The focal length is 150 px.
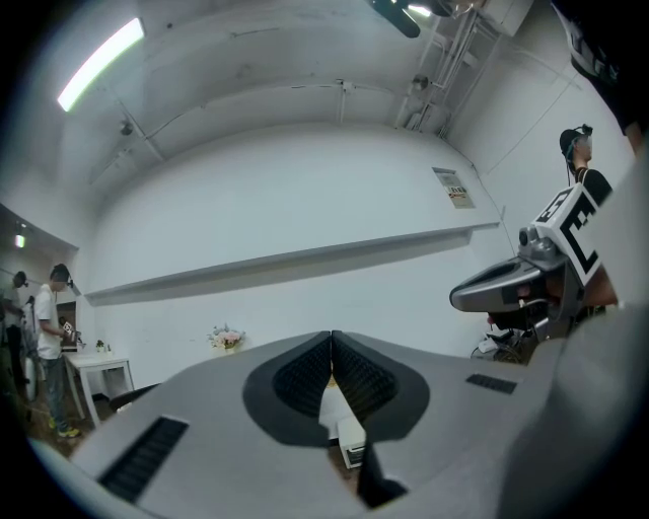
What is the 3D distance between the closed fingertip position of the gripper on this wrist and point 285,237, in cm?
92.8

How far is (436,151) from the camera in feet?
5.03

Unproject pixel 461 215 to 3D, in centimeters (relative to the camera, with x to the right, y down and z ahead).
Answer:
(134.4, -41.9, 119.9)

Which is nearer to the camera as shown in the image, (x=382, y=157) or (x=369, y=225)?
(x=369, y=225)

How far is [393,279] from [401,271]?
0.10m

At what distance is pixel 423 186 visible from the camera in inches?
49.20

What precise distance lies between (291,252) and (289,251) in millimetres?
21

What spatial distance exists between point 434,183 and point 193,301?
2.44 m

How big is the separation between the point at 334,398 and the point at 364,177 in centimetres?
167.5

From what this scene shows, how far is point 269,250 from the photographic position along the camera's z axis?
941 mm

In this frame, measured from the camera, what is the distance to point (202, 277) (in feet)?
3.35

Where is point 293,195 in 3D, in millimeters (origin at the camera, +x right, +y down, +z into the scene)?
(-248, -471, 1090)

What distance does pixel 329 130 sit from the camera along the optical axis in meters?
1.44

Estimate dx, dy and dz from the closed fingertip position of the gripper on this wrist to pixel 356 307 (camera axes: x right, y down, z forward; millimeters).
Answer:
(204, 303, 932)

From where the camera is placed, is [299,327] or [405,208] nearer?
[299,327]

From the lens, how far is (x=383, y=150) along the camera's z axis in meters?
1.37

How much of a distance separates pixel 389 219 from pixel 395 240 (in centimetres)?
19.0

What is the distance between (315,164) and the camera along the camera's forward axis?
47.81 inches

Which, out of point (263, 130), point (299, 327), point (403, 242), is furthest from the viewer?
point (263, 130)

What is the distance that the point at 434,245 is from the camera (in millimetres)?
1262

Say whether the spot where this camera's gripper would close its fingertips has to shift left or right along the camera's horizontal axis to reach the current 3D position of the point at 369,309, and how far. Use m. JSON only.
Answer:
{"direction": "right", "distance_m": 0.301}

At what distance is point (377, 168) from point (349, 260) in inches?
35.25

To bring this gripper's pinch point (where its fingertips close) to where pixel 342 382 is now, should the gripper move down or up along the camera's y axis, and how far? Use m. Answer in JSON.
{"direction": "down", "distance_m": 0.032}

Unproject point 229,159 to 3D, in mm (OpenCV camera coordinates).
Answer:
(-963, -976, 1219)

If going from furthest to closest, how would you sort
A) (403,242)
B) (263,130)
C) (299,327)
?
(263,130) > (403,242) > (299,327)

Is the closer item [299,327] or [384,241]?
[299,327]

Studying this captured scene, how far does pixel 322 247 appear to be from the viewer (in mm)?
1008
